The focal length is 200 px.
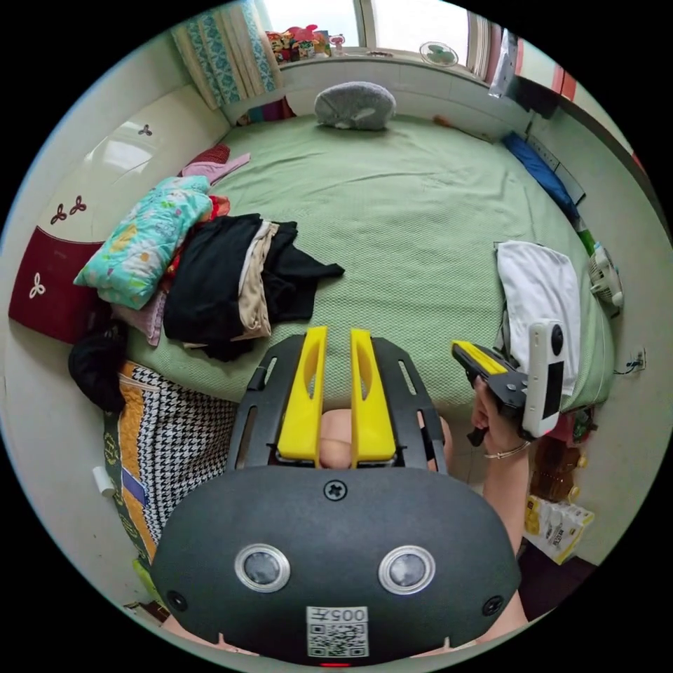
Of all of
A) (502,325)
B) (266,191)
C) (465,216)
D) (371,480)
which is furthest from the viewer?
(266,191)

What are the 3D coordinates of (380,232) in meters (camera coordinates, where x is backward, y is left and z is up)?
(-0.521, -0.120, 0.321)

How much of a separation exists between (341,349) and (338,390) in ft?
0.322

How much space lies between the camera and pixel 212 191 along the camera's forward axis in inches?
26.01

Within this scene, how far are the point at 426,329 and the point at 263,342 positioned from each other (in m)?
0.417

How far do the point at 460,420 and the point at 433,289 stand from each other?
0.367 metres

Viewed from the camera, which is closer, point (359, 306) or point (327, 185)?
point (359, 306)

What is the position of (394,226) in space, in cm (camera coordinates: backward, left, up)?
(-52.3, -16.6, 34.7)

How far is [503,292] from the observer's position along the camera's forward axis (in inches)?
17.43

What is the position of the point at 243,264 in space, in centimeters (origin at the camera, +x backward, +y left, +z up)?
(-42.0, 23.0, 18.5)

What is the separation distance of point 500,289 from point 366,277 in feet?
1.314

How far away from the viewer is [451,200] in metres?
0.535

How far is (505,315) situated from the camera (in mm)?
412

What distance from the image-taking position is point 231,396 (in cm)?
50.8

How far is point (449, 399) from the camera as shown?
1.409 feet

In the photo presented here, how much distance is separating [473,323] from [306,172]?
0.826m

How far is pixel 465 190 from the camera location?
0.552 meters

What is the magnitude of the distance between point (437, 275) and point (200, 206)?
2.702 feet

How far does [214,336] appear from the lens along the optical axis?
1.437 ft

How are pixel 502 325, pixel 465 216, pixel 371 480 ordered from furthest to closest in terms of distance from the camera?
pixel 465 216
pixel 502 325
pixel 371 480

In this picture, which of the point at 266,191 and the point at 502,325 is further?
the point at 266,191

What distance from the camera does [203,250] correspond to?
46.6 cm

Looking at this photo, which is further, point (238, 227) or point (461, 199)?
point (461, 199)
